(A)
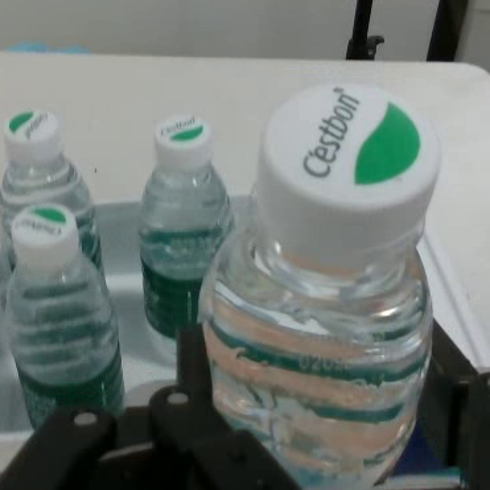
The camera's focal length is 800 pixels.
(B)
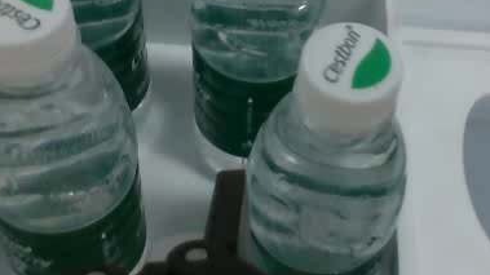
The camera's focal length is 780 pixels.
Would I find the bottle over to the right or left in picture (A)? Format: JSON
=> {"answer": "left"}
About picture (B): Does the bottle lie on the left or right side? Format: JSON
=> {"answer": "left"}
